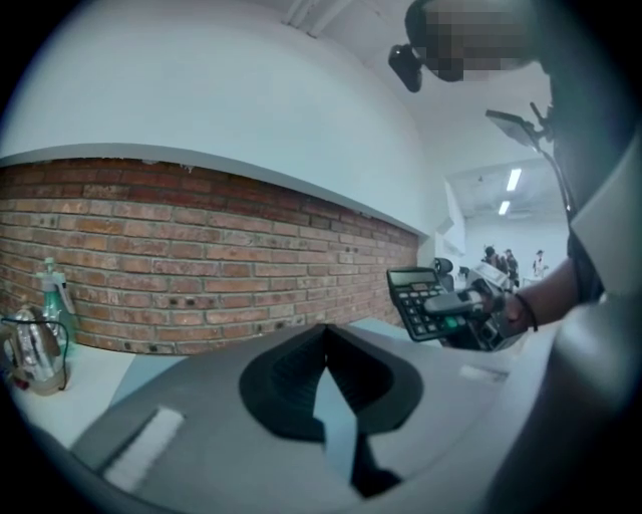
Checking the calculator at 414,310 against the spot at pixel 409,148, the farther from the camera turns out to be the spot at pixel 409,148.
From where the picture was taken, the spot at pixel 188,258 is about 0.40 m away.
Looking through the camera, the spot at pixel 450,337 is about 0.19 m away.
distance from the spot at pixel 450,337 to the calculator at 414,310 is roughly 0.09 m
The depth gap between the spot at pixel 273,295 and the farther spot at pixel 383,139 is 0.30 m.
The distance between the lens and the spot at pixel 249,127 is 0.38 m.
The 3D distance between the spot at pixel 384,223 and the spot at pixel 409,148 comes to 0.91 m.
